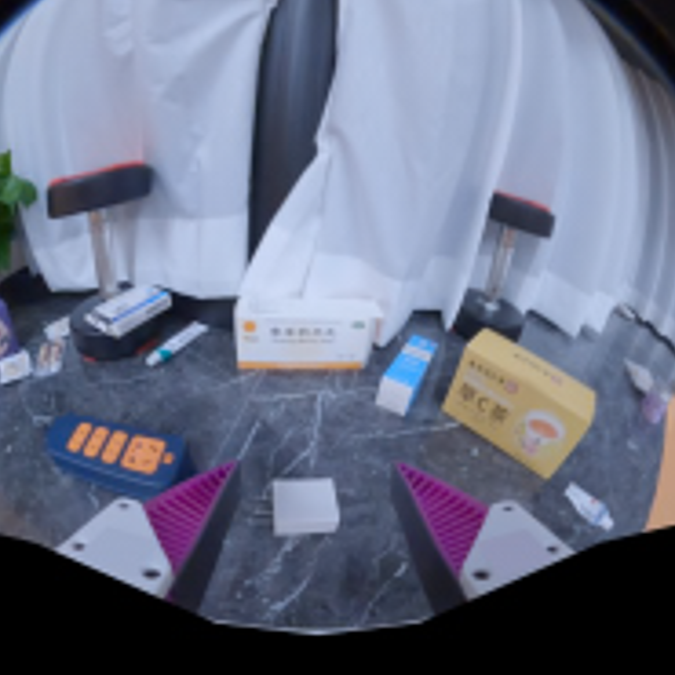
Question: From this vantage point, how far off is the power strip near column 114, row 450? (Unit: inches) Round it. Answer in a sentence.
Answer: The power strip near column 114, row 450 is at a depth of 9in.

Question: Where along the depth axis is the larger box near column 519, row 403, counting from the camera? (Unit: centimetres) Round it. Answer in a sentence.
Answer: From where the picture was taken, the larger box near column 519, row 403 is about 30cm away.

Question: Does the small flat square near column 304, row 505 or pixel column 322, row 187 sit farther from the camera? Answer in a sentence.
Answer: Of the small flat square near column 304, row 505 and pixel column 322, row 187, the one sitting further away is pixel column 322, row 187.

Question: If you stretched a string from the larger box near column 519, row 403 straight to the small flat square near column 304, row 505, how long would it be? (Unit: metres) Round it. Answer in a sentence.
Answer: A straight line from the larger box near column 519, row 403 to the small flat square near column 304, row 505 would be 0.24m long.

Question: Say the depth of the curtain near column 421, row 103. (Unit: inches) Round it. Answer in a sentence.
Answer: Looking through the camera, the curtain near column 421, row 103 is about 11in away.

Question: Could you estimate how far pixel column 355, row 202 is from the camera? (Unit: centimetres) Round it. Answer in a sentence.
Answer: Along the camera's viewing axis, pixel column 355, row 202 is 37cm out.

